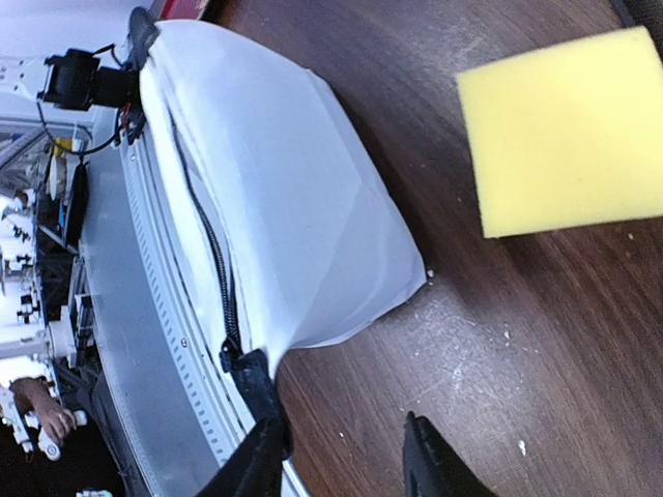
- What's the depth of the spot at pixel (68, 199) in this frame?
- It's about 71.0 cm away.
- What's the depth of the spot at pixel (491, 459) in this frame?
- It's about 14.9 cm away.
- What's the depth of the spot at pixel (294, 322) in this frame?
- It's about 10.1 cm away.
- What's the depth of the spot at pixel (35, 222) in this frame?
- It's about 260.9 cm away.
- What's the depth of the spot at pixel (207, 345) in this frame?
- It's about 31.3 cm away.
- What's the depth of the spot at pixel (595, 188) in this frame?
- It's about 9.8 cm away.
